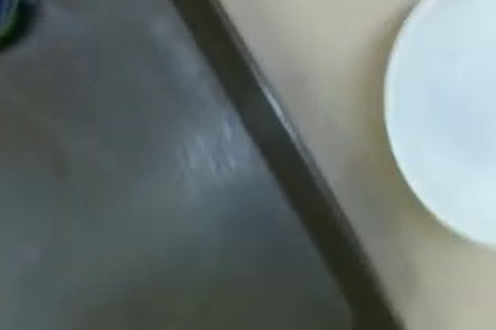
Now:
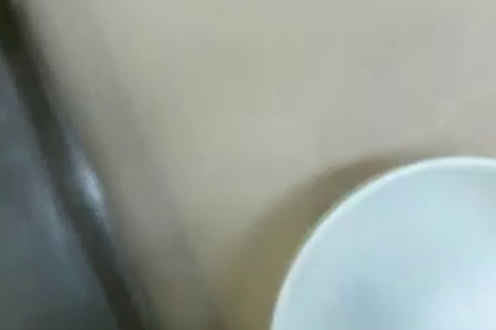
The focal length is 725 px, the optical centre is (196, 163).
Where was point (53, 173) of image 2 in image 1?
[193, 36]
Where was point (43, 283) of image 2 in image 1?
[196, 127]
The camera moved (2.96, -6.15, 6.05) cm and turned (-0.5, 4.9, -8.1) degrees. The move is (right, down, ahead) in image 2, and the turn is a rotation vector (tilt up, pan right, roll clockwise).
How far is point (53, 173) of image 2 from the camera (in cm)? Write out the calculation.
Same point in image 1: (193, 36)
Lens distortion: small
Without the rotation = (193, 36) rotated by (0.5, -4.9, 8.1) degrees = (149, 26)
Disparity in y = 26 - 173 = -147 px
Pixels from centre = 26 - 163 = -137 px
Depth = (focal length * move down - pixels from centre * move ahead) / disparity = (725 * (-6.15) - (-137) * 6.05) / (-147) = (-4458.75 - (-828.85)) / (-147) = -3629.9 / (-147) = 24.7 cm
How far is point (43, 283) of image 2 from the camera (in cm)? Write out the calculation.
Same point in image 1: (196, 127)
Lens distortion: small
Without the rotation = (196, 127) rotated by (0.5, -4.9, 8.1) degrees = (140, 117)
Disparity in y = 117 - 283 = -166 px
Pixels from centre = 117 - 163 = -46 px
Depth = (focal length * move down - pixels from centre * move ahead) / disparity = (725 * (-6.15) - (-46) * 6.05) / (-166) = (-4458.75 - (-278.3)) / (-166) = -4180.45 / (-166) = 25.2 cm
